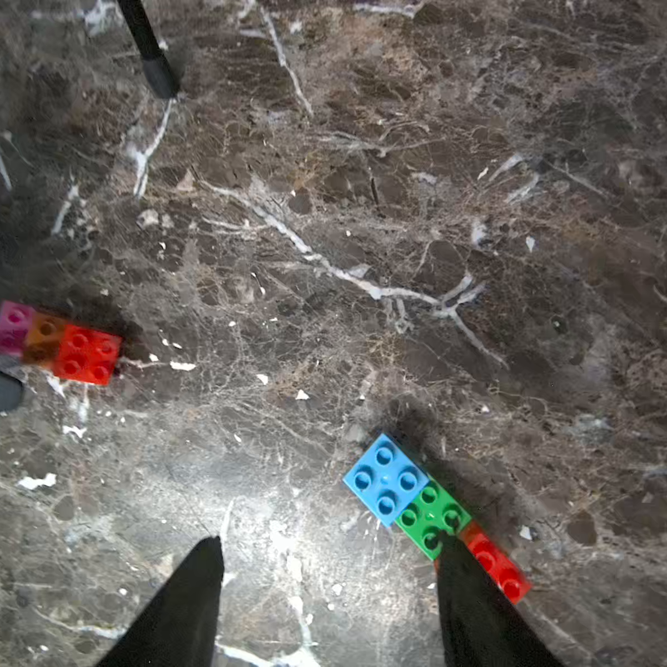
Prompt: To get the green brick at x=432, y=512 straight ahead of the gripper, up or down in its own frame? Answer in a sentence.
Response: For pointing at the green brick at x=432, y=512, the required vertical shift in the gripper frame is down.

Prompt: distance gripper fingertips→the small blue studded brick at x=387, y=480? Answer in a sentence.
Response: The distance from the fingertips to the small blue studded brick at x=387, y=480 is 10.3 cm.

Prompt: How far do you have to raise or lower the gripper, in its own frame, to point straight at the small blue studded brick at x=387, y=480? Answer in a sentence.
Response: The gripper's vertical error to the small blue studded brick at x=387, y=480, expressed in its own frame, is 5.7 cm down.

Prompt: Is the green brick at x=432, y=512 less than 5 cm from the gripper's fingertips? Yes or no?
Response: no

